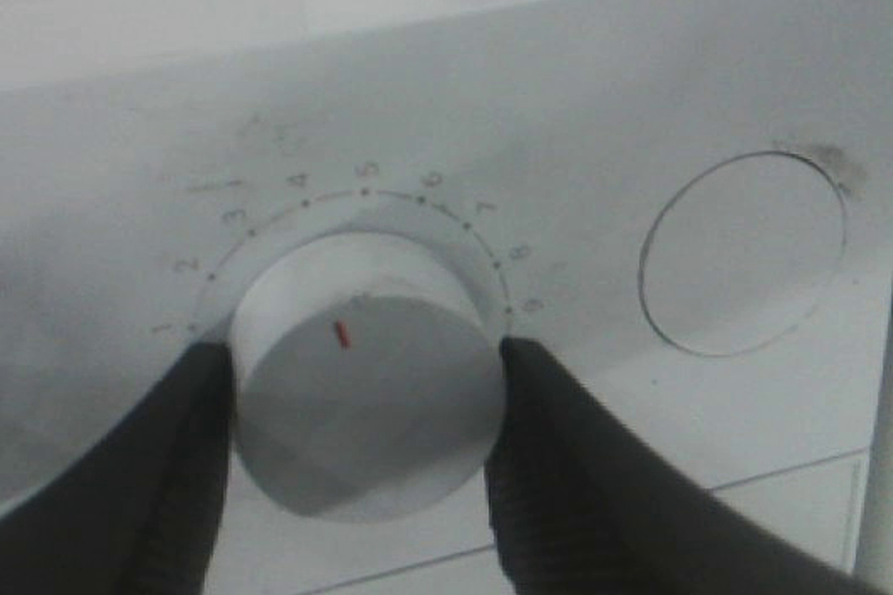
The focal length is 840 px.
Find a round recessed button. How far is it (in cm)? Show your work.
Pixel: (743, 254)
Opposite edges: (659, 336), (824, 171)
Size in pixels = sqrt((824 - 659)^2 + (336 - 171)^2) = 233 px
True size: about 3.6 cm
Distance from the camera = focal length * true size / size in pixels = 840 * 3.6 / 233 = 13.0 cm
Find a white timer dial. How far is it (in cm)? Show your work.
Pixel: (362, 377)
Opposite edges: (357, 232), (375, 521)
Size in pixels = sqrt((375 - 357)^2 + (521 - 232)^2) = 290 px
True size: about 3.9 cm
Distance from the camera = focal length * true size / size in pixels = 840 * 3.9 / 290 = 11.3 cm
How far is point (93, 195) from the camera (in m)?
0.110
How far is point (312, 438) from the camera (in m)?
0.109
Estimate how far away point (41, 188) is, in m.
0.109
